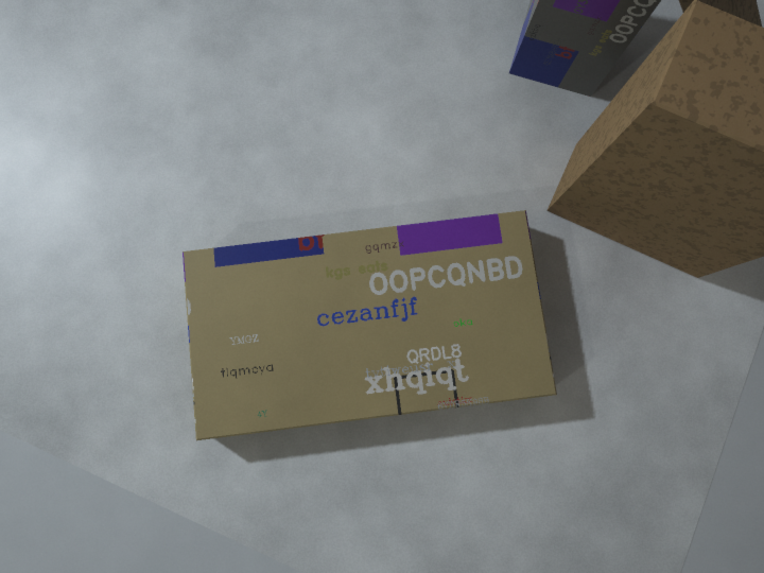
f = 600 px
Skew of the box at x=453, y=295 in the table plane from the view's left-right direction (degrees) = 7
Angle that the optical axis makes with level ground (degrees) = 81
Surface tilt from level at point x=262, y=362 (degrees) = 0
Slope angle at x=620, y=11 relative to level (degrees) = 90
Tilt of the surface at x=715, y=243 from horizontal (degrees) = 90
